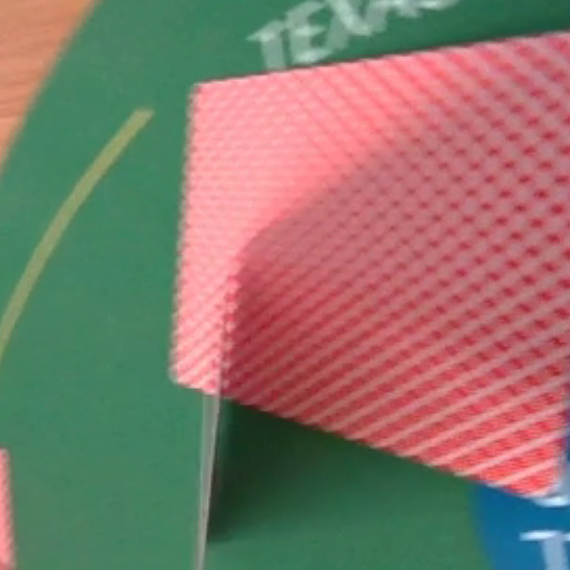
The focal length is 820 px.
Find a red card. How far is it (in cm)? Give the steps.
Location: (395, 214)
Edges: (355, 440), (414, 54)
Apparent span = sqrt((414 - 355)**2 + (440 - 54)**2) = 390 px
True span ~ 6.3 cm
Depth = focal length * true span / apparent span = 820 * 6.3 / 390 = 13.2 cm
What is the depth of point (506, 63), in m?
0.12
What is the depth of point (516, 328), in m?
0.12
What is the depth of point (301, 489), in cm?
15.1
